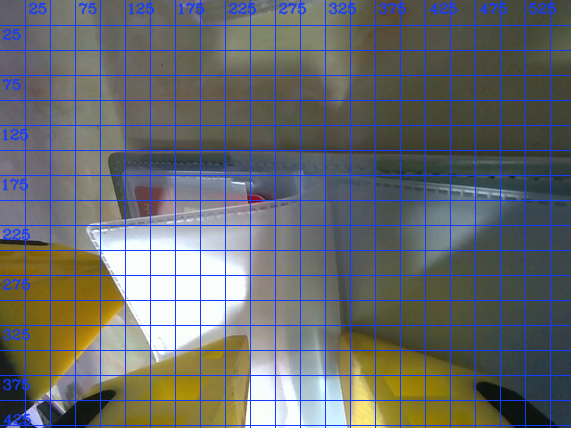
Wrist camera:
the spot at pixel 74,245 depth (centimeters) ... 19.3
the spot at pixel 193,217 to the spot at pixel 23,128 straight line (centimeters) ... 15.5
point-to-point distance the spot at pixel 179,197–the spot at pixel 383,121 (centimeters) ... 6.7
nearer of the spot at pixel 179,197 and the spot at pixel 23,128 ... spot at pixel 179,197
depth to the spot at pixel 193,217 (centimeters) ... 9.0
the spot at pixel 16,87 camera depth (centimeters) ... 17.0
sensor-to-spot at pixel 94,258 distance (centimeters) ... 12.4
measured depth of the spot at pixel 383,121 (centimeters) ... 7.1
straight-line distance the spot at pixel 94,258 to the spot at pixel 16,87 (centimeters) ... 11.2
